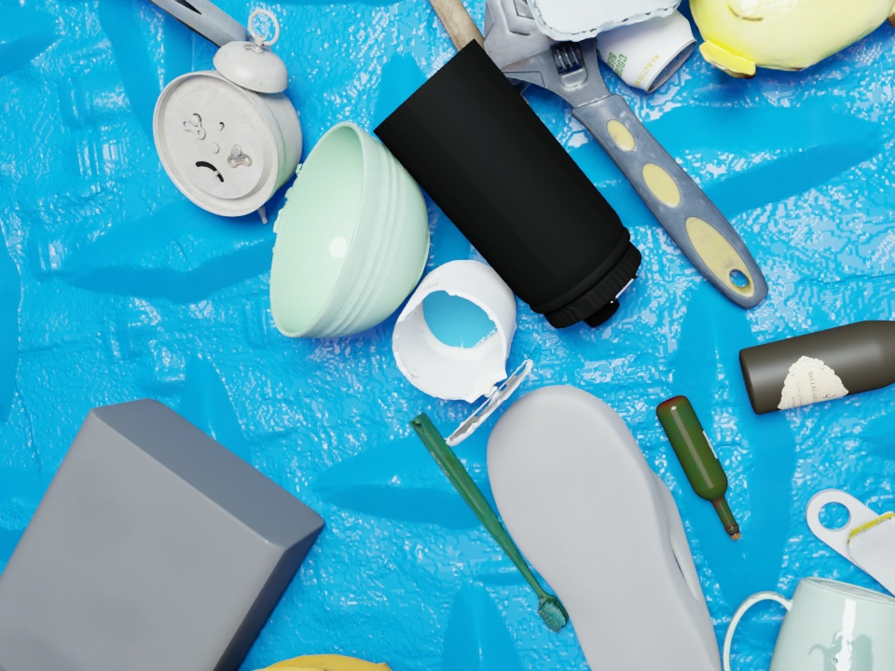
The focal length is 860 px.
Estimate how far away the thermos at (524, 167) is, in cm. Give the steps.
Edges: (422, 85), (615, 309)
Real span across the view ≈ 19.5 cm
Apparent span = √((615 - 422)² + (309 - 85)²) = 296 px
Depth = focal length × real span / apparent span = 860 × 19.5 / 296 = 56.7 cm
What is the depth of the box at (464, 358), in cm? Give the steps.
Edges: (422, 279), (502, 403)
Real span across the view ≈ 9.6 cm
Apparent span = √((502 - 422)² + (403 - 279)²) = 148 px
Depth = focal length × real span / apparent span = 860 × 9.6 / 148 = 55.8 cm
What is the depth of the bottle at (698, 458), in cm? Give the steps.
Edges: (669, 399), (737, 539)
Real span across the view ≈ 10.8 cm
Apparent span = √((737 - 669)² + (539 - 399)²) = 156 px
Depth = focal length × real span / apparent span = 860 × 10.8 / 156 = 59.5 cm
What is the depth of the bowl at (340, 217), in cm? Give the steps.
Edges: (349, 122), (349, 335)
Real span across the view ≈ 14.9 cm
Apparent span = 335 - 122 = 213 px
Depth = focal length × real span / apparent span = 860 × 14.9 / 213 = 60.2 cm
